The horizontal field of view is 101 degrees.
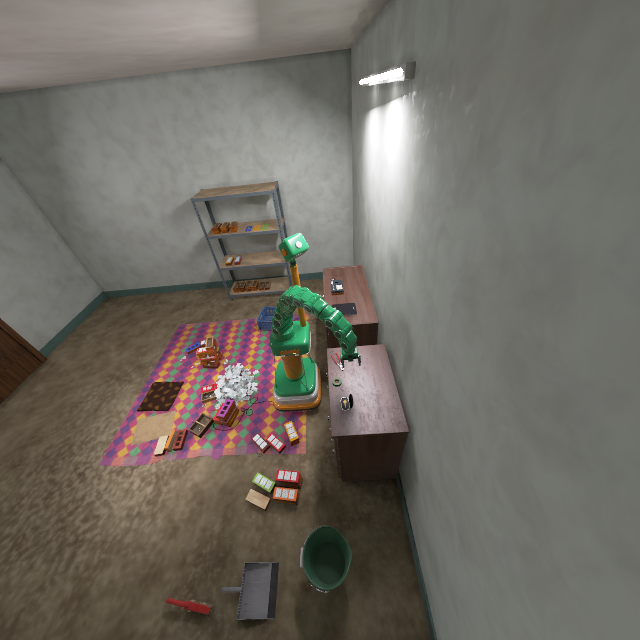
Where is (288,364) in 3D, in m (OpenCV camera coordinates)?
(-0.273, 0.386, 2.277)

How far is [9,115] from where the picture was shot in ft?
9.47

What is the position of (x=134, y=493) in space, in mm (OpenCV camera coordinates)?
(-1491, 1395, 2113)

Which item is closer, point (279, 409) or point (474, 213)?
point (474, 213)

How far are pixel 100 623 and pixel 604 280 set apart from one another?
283.5 centimetres

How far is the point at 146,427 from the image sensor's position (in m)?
2.54

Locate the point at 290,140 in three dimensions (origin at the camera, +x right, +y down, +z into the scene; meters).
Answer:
(-0.346, -2.105, 3.081)

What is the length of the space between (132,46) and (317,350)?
2.73 m

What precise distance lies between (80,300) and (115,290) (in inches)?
19.34

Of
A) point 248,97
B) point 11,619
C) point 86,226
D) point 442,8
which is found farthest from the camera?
point 86,226

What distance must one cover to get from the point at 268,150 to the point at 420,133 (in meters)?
2.67

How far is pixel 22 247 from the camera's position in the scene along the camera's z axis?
3.30m

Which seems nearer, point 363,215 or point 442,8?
point 442,8

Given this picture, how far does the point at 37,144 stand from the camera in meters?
3.06

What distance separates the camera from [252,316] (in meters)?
3.71

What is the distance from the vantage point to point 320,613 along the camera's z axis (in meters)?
1.53

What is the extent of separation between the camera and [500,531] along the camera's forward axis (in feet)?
2.32

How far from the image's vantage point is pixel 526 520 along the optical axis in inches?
23.65

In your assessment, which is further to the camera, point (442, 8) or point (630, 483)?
point (442, 8)

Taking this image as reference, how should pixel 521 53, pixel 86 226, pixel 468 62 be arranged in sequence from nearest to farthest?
pixel 521 53, pixel 468 62, pixel 86 226

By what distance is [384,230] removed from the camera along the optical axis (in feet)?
5.88

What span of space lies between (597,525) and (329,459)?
6.433ft

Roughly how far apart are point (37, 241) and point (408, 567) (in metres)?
5.33
